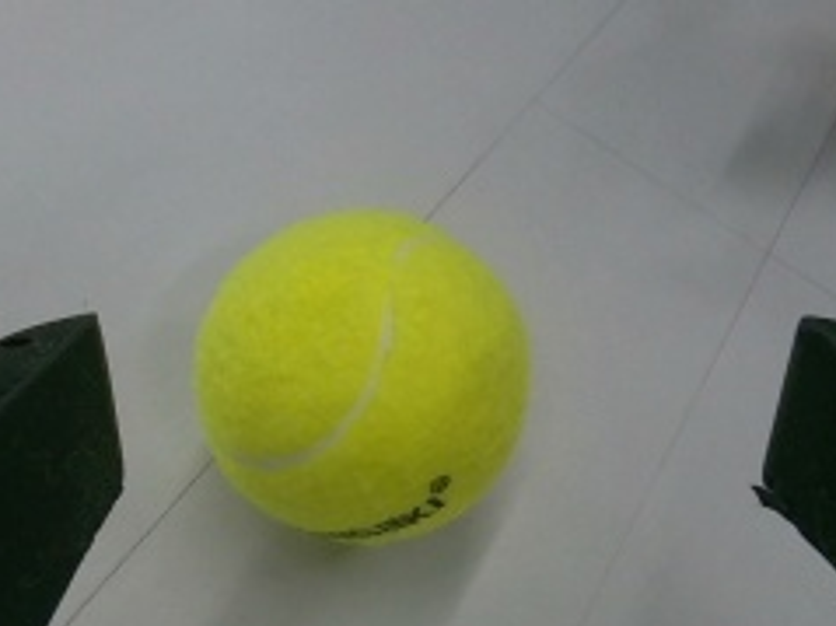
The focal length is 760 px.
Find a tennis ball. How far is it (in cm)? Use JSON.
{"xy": [362, 347], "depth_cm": 12.5}
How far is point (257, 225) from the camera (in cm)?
20.7
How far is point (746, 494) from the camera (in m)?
0.204
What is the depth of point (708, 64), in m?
0.288
